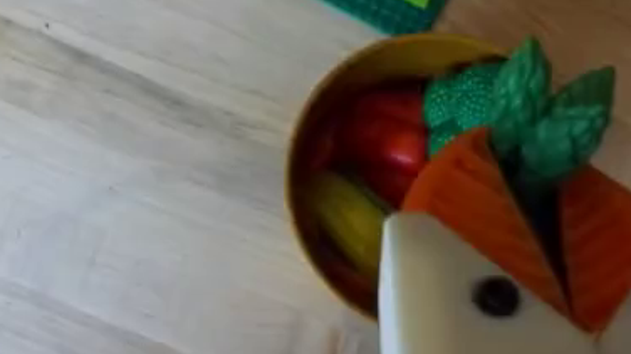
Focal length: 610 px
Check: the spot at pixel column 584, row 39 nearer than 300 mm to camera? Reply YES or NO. NO
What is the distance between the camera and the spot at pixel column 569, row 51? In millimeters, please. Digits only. 406
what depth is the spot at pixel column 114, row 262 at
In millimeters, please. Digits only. 372
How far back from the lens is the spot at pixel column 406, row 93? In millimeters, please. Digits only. 338
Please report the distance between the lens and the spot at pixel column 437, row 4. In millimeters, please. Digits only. 406
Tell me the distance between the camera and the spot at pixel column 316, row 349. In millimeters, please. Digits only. 363
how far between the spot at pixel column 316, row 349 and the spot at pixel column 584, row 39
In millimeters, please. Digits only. 274
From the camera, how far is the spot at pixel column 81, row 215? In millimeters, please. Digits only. 378
